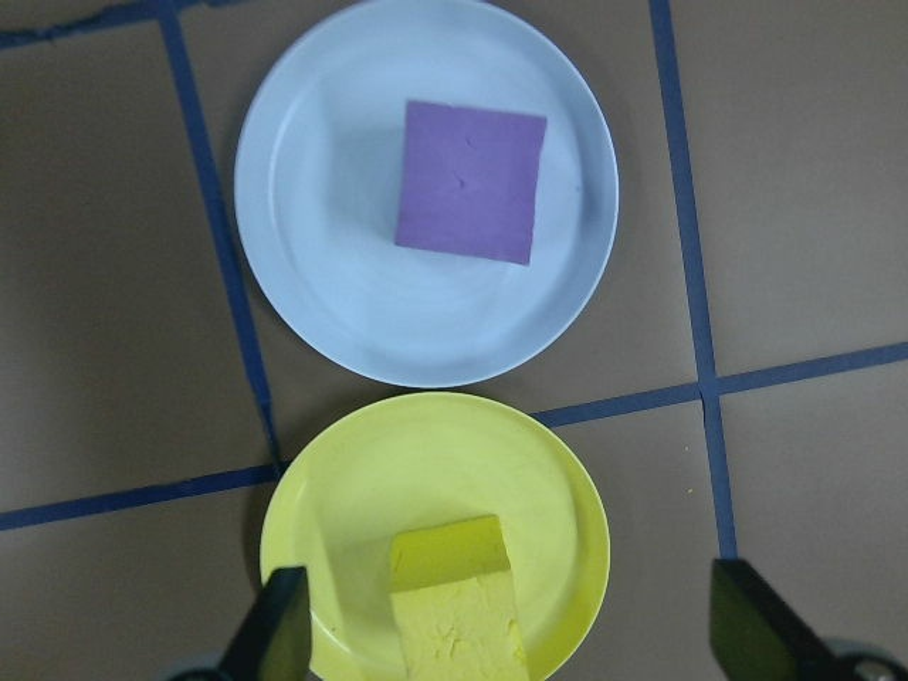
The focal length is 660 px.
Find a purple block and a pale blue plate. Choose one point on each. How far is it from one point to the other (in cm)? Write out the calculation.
Purple block: pixel (468, 179), depth ≈ 29.8 cm
Pale blue plate: pixel (314, 256), depth ≈ 35.1 cm
Gap across the image ≈ 8.7 cm
Depth gap = 35.1 − 29.8 = 5.3 cm
Distance = √(gap across the image² + depth gap²) = √(8.7² + 5.3²) = 10.2 cm
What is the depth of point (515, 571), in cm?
38.5
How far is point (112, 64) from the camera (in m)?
0.336
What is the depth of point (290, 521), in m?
0.370
